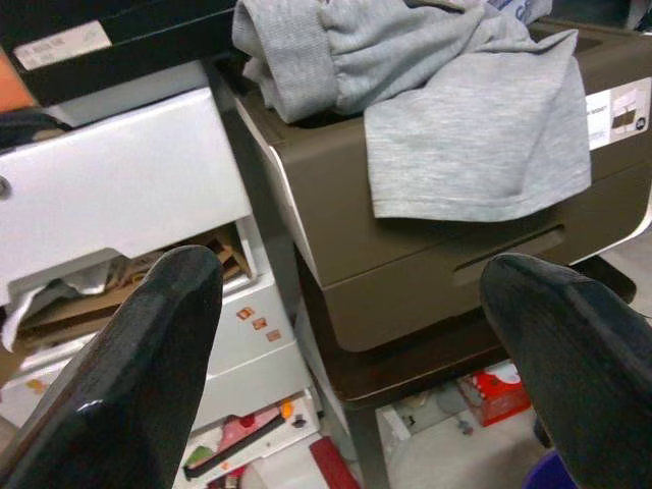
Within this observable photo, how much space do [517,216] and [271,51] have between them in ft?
0.751

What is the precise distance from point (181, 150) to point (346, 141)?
7.76 inches

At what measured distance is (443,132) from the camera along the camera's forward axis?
0.315 m

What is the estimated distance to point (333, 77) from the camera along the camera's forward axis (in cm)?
32.3

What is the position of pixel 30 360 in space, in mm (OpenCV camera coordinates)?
(-394, 150, 549)

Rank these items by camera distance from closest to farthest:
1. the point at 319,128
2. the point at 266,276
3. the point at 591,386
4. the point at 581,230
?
the point at 591,386 < the point at 319,128 < the point at 581,230 < the point at 266,276

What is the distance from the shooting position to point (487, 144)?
31.0 centimetres

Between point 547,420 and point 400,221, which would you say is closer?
point 547,420

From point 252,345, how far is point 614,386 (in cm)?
64.7

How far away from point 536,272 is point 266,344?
2.081ft

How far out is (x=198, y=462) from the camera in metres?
0.822

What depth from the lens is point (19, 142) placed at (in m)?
0.390

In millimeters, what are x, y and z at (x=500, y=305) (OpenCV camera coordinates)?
(41, 14, 96)

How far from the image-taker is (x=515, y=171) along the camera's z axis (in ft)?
1.039

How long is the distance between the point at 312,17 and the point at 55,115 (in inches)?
10.18

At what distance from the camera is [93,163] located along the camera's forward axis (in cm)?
40.8

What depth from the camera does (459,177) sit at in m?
0.312

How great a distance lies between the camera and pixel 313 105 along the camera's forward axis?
332mm

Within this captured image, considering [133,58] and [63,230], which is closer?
[133,58]

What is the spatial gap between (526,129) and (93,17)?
0.359 m

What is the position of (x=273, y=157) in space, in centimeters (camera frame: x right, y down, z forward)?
(-4.3, -7.2, 33.1)

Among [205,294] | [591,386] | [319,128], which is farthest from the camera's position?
[319,128]

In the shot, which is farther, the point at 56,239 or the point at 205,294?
the point at 56,239
